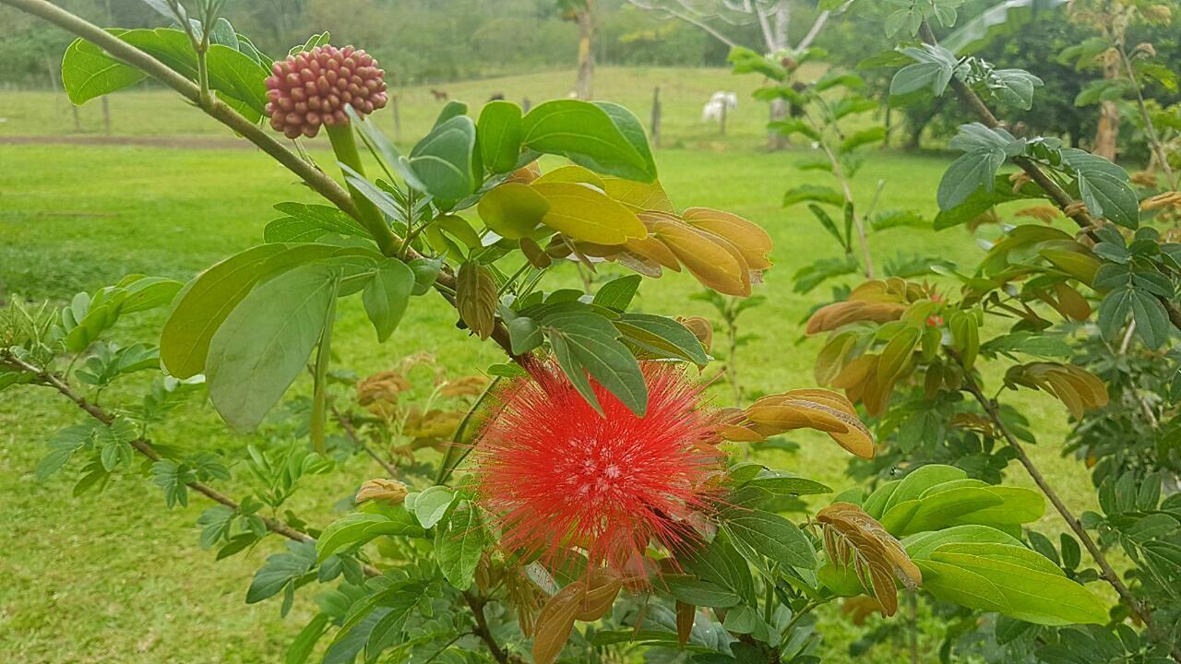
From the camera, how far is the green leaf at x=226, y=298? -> 27.8 cm
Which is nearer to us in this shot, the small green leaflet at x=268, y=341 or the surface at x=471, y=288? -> The small green leaflet at x=268, y=341
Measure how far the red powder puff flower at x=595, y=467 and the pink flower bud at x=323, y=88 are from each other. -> 13.9 cm
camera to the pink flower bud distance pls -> 26.7 cm
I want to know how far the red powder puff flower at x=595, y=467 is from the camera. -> 32.7 cm
